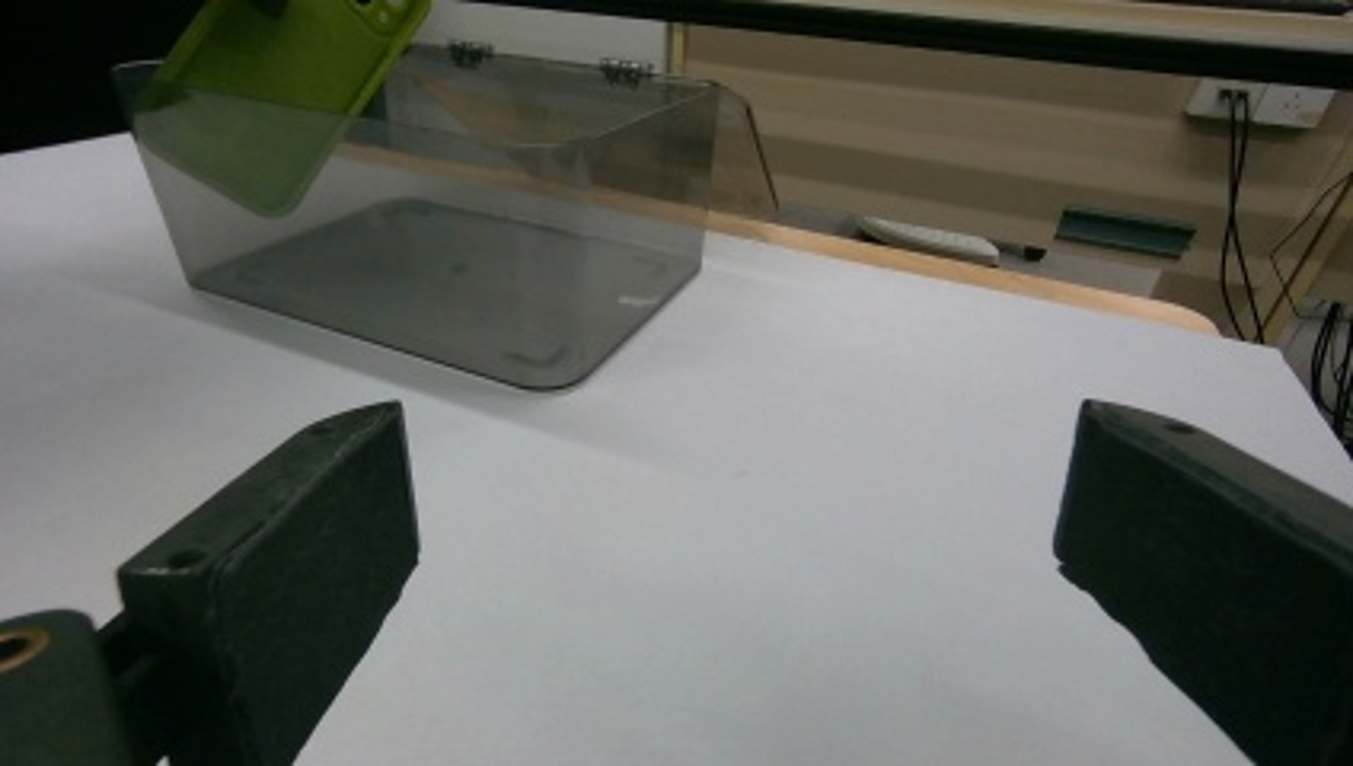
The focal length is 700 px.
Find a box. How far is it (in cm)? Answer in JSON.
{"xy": [467, 225], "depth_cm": 24.8}
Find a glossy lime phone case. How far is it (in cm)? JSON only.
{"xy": [266, 75], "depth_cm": 32.7}
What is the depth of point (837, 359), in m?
0.318
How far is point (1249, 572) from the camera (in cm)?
6.6
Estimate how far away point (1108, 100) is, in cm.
114.8
